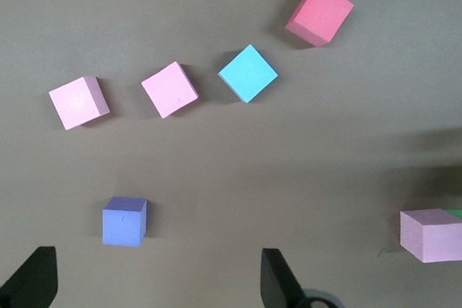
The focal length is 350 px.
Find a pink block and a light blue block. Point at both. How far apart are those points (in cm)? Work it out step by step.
Pink block: pixel (322, 11), depth: about 47.6 cm
Light blue block: pixel (248, 74), depth: about 49.5 cm
Offset in the image plane: about 13.0 cm
Depth offset = 49.5 - 47.6 = 1.9 cm
Distance = sqrt(offset in the image plane^2 + depth offset^2) = sqrt(13.0^2 + 1.9^2) = 13.1 cm
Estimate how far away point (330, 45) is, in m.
0.539
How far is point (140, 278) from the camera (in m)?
0.622
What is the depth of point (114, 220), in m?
0.546
